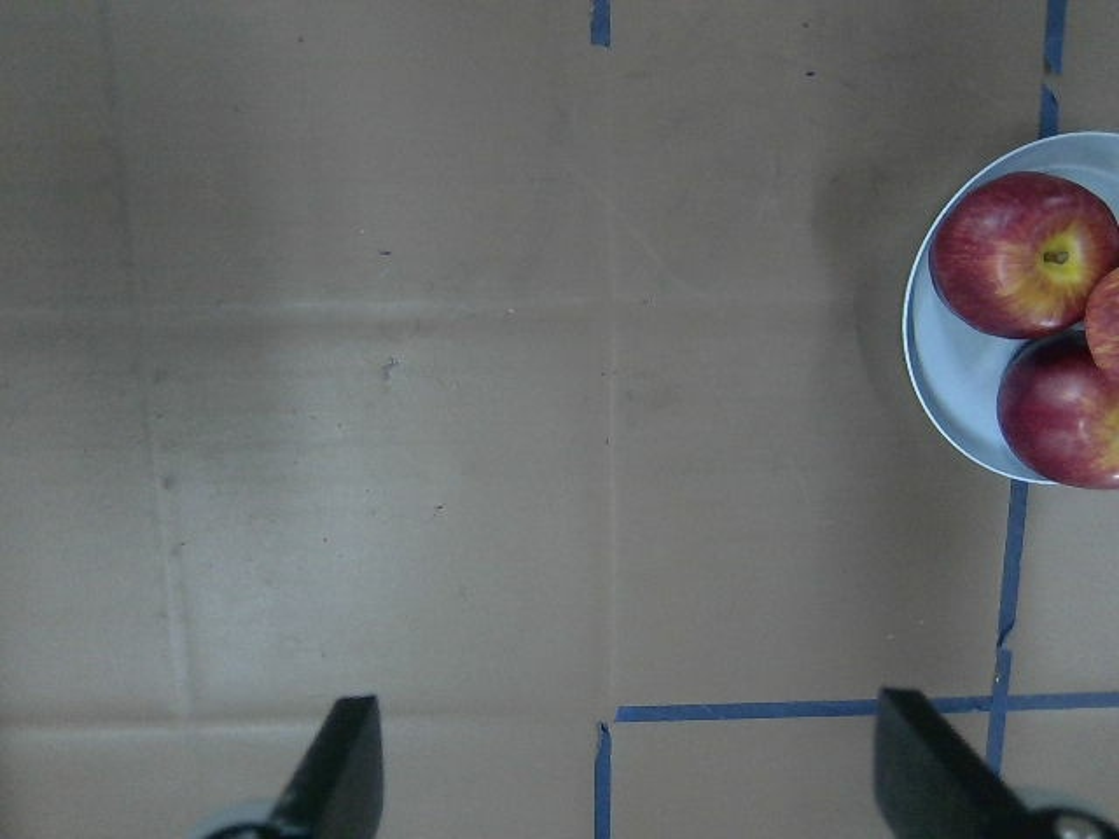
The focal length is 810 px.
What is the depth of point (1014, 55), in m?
0.418
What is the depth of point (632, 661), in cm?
47.3
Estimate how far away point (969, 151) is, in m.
0.426
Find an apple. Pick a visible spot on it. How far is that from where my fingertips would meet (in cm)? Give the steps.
Where the fingertips would meet: at (623, 714), depth ~ 16.0 cm
Apple: at (1020, 254), depth ~ 36.6 cm
Ahead = object depth - fingertip depth = 36.6 - 16.0 = 20.6 cm
Right of the fingertips ~ 19.5 cm
Down from the fingertips ~ -13.4 cm
Straight-line distance = sqrt(ahead**2 + right**2 + down**2) = sqrt(20.6**2 + 19.5**2 + (-13.4)**2) = 31.4 cm
